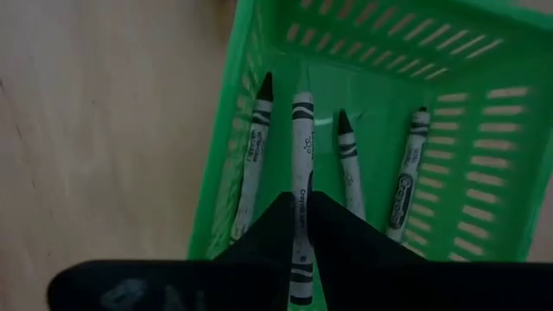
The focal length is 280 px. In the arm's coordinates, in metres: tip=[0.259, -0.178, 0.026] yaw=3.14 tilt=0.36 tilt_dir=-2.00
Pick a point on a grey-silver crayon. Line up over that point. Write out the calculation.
Grey-silver crayon: at (301, 155)
Where the gripper would land: (290, 195)
Gap right in the picture ~ -0.002 m
Gap up in the picture ~ 0.019 m
Picture right, in the arm's axes = (cos(yaw), sin(yaw)) = (cos(3.14), sin(3.14)) = (-1.000, 0.002)
Picture up, in the arm's axes = (-sin(yaw), cos(yaw)) = (-0.002, -1.000)
Move = gap right * picture right + gap up * picture up = -0.002 * (-1.000, 0.002) + 0.019 * (-0.002, -1.000) = (0.002, -0.019) m
Goal = tip + move = (0.259, -0.178) + (0.002, -0.019) = (0.261, -0.197) m
Length of the move = sqrt(0.002**2 + (-0.019)**2) = 0.019 m
Lined up before moving (within 0.02 m)? 0.019 < 0.02, so yes
